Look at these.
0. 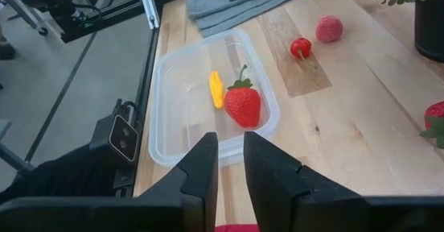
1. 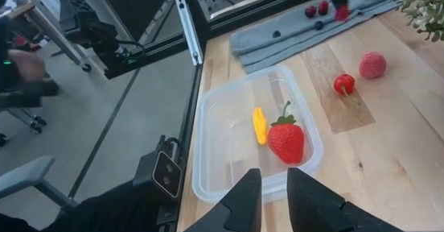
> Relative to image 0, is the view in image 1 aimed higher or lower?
higher
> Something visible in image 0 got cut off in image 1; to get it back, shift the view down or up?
down
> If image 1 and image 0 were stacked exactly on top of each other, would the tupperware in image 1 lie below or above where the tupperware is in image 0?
below
